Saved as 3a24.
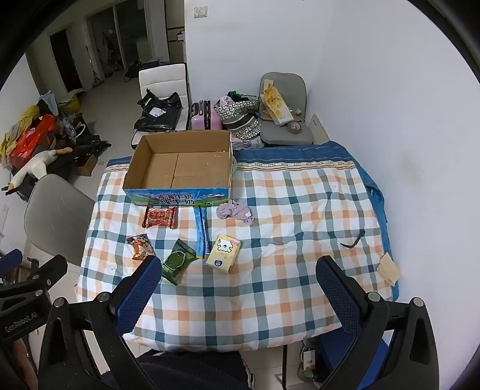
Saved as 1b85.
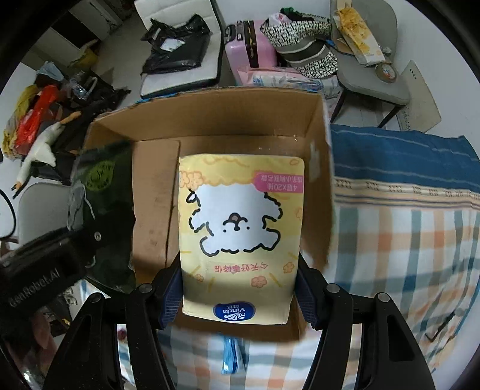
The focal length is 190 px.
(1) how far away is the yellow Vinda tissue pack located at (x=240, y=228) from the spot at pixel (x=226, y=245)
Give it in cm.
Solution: They're about 1.0 cm apart.
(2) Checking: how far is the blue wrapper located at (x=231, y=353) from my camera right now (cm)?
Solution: The blue wrapper located at (x=231, y=353) sits about 21.0 cm away.
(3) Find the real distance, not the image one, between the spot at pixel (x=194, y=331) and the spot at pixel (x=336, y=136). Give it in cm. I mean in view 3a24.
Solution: Roughly 125.5 cm in a straight line.
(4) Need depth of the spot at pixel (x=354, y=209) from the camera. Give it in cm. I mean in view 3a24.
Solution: 66.4 cm or so.
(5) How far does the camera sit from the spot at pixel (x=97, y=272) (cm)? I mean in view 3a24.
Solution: I'd say 49.1 cm.
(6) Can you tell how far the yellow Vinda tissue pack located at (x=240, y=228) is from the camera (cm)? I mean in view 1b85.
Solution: It's 8.6 cm away.
